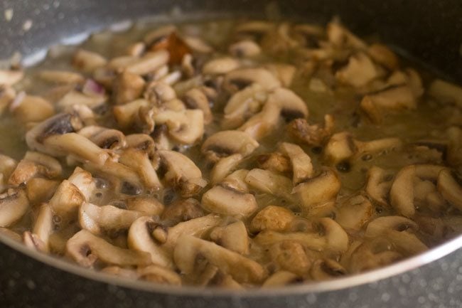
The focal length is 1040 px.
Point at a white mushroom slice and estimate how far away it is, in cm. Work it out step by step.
Pixel: (311, 240)
Edges: (254, 239), (347, 237)
Size in the image = √((347 - 254)² + (239 - 237)²) = 93 px
Real size ≈ 4.0 cm
Distance = focal length × real size / size in the image = 1040 × 4.0 / 93 = 44.7 cm
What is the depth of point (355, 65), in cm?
55.3
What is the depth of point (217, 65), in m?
0.55
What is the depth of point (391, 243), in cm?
44.6
